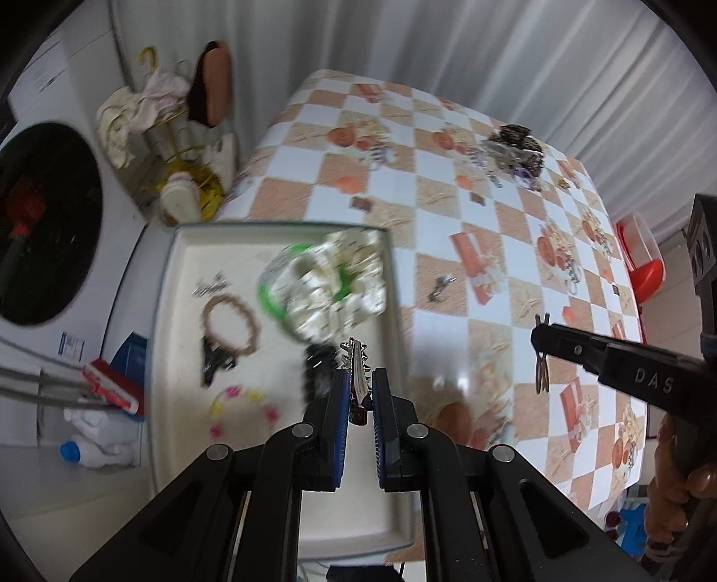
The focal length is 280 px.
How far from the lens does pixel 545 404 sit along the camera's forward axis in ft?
0.857

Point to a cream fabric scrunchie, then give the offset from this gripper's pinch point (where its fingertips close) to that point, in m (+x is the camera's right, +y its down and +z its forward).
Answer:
(333, 286), offset (-0.023, -0.050, 0.096)

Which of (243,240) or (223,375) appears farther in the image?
(243,240)

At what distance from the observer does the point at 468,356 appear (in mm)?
265

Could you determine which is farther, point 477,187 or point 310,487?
point 477,187

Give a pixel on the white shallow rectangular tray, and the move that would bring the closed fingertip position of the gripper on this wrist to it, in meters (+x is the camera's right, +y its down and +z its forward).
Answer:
[170, 286], offset (-0.175, -0.052, 0.079)

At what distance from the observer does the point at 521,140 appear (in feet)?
1.290

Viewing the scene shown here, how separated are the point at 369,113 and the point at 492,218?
267mm

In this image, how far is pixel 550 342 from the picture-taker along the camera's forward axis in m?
0.145

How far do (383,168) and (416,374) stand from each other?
0.862ft

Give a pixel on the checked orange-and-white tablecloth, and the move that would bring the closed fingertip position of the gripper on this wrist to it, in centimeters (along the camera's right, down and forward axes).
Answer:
(447, 209), offset (11.2, -15.9, 20.0)

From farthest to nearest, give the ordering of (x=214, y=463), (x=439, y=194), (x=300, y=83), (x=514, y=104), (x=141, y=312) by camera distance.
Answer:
(x=141, y=312) > (x=300, y=83) > (x=514, y=104) > (x=439, y=194) > (x=214, y=463)

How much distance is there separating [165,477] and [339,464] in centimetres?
20.4

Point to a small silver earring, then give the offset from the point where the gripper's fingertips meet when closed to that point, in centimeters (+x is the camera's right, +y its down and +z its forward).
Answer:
(440,286), offset (8.4, -5.5, 15.6)

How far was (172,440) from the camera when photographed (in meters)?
0.179

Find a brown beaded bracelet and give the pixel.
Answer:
(230, 325)

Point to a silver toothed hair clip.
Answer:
[356, 371]

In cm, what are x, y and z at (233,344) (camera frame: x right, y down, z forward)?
(-11.0, 3.4, 21.8)

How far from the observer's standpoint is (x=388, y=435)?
0.258 ft

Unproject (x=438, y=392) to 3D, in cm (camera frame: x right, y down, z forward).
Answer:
(7.3, 8.2, 24.6)

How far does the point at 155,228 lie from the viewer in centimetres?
81.4

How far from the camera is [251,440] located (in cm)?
19.4

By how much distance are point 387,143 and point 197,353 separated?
1.202 feet
